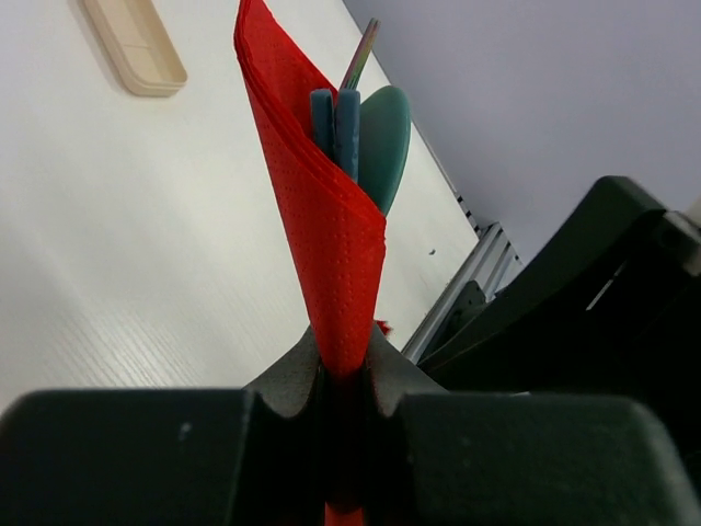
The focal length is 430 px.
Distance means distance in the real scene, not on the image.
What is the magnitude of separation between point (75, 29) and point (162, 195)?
0.139m

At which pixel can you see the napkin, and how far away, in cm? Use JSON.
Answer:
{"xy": [329, 252], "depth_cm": 8.8}

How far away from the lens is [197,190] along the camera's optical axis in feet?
1.124

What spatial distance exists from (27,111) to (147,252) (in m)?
0.113

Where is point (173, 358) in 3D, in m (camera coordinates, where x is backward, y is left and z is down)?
(-0.282, 0.117, 0.062)

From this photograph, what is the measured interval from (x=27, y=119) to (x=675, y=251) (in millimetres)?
346

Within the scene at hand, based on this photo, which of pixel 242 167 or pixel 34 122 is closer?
pixel 34 122

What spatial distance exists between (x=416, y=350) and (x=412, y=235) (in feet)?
0.519

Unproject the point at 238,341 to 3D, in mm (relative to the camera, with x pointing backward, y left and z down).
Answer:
(-321, 85, 57)

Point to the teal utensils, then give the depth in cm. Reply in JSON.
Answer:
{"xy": [367, 137], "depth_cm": 9.9}

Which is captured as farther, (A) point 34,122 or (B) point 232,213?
(B) point 232,213

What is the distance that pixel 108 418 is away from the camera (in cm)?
3.3

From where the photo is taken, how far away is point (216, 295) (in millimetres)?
322

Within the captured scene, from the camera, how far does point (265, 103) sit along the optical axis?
85 millimetres

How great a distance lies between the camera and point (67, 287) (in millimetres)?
252

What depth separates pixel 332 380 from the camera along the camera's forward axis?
3.81 inches

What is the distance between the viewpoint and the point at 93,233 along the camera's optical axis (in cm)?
27.3

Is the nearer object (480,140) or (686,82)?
(686,82)

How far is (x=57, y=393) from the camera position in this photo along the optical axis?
0.035m
